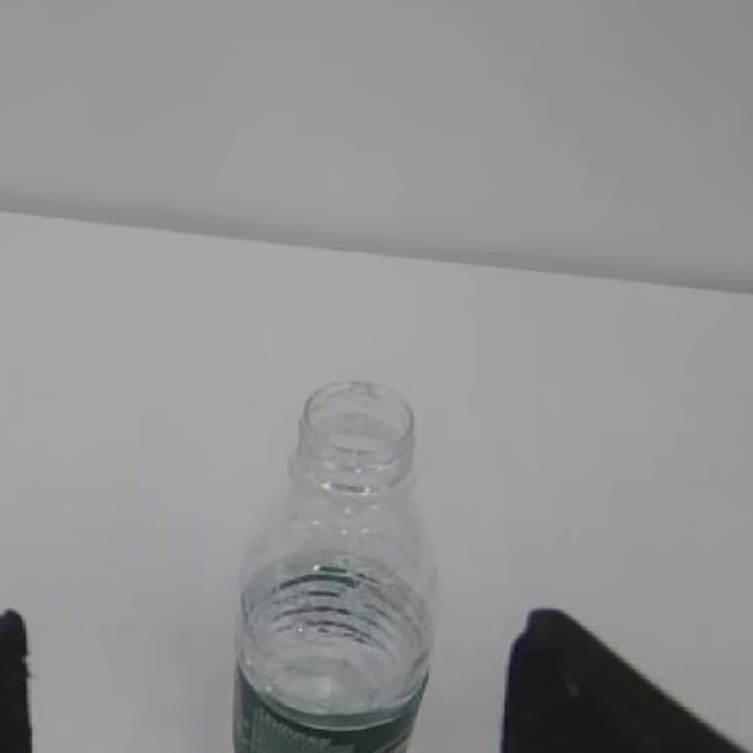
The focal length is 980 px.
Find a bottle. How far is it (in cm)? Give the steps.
Location: (339, 567)
Edge pixels: (240, 602), (428, 610)
Size in pixels = sqrt((428 - 240)^2 + (610 - 602)^2) = 188 px
Actual size ≈ 5.6 cm
Distance = focal length * actual size / size in pixels = 980 * 5.6 / 188 = 29.2 cm
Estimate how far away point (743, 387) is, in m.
0.552
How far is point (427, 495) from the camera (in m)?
0.483
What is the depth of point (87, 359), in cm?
54.8
